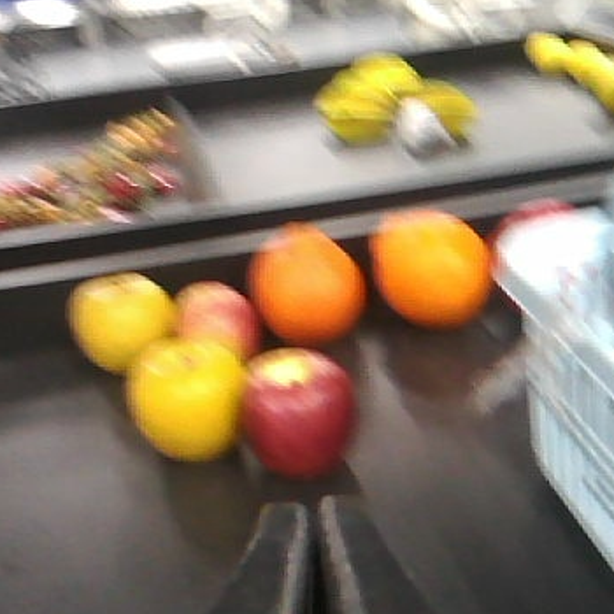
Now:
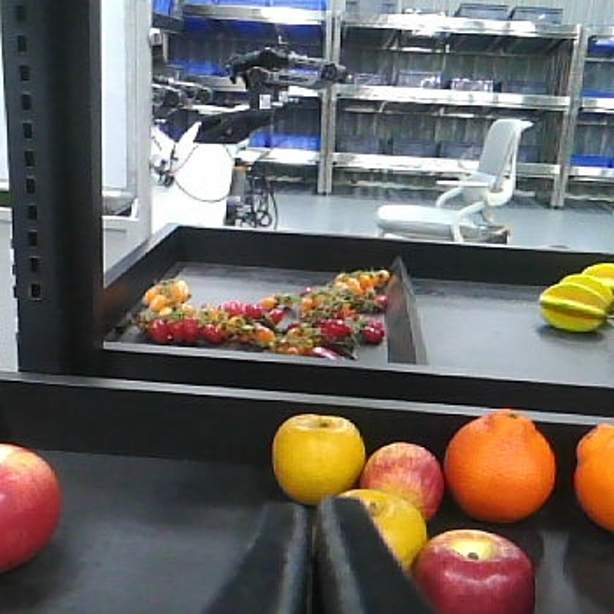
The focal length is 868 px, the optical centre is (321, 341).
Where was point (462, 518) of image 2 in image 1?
[280, 347]
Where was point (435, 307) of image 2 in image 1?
[225, 144]
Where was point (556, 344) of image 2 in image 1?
[348, 156]
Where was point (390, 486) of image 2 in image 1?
[204, 335]
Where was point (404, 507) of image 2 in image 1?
[220, 353]
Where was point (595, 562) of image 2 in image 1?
[411, 355]
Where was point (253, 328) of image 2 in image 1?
[34, 206]
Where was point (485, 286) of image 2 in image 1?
[270, 113]
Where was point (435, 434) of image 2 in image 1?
[241, 273]
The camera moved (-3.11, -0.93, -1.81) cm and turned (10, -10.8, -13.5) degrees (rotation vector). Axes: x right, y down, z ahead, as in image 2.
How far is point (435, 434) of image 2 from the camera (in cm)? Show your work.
In image 1: (241, 273)
Lens distortion: small
With the camera's turn undone = (241, 273) rotated by (-10, 10.8, 13.5) degrees = (404, 426)
Shift in x = 404 − 435 = -31 px
Pixels from centre = 404 − 321 = 83 px
Depth = (focal length × move right − pixels from centre × move ahead) ÷ shift = (868 × (-3.11) − 83 × (-1.81)) ÷ (-31) = (-2699.48 − (-150.23)) ÷ (-31) = -2549.25 ÷ (-31) = 82.2 cm
